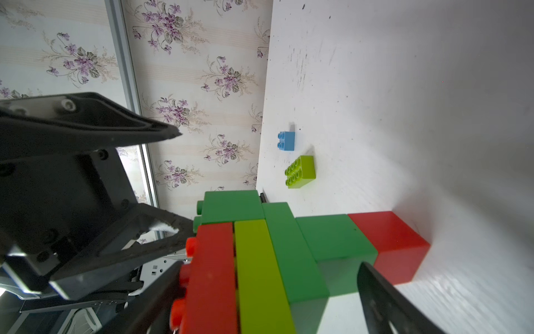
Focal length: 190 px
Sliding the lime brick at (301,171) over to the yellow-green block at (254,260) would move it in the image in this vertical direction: down.
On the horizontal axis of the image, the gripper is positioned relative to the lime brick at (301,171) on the left.
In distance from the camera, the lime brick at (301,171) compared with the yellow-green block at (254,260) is farther.
